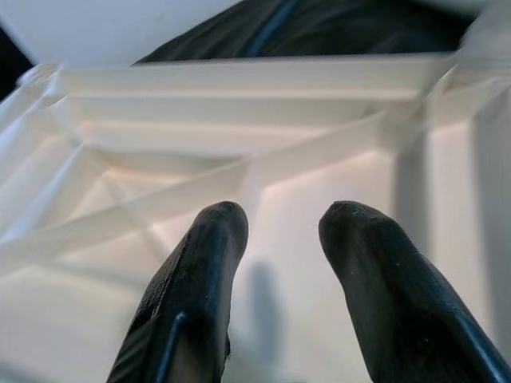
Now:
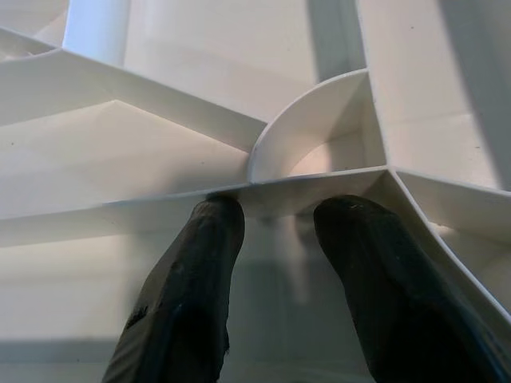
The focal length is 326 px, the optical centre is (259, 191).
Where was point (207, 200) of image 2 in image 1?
on the gripper
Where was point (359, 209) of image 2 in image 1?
on the gripper
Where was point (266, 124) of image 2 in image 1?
hidden
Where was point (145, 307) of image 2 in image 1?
on the gripper
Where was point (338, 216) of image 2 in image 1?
on the gripper
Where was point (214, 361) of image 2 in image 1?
on the gripper
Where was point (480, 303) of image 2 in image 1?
on the gripper
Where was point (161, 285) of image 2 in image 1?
on the gripper
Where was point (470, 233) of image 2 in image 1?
out of view
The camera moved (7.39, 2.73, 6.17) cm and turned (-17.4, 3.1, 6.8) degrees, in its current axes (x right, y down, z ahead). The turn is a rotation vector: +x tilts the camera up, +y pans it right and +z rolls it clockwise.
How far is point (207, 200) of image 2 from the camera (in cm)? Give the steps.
In image 1: it moves with the camera, so can't triangulate
Estimated depth ~ 9.4 cm
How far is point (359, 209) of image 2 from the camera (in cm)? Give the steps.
In image 1: it moves with the camera, so can't triangulate
Estimated depth ~ 7.7 cm
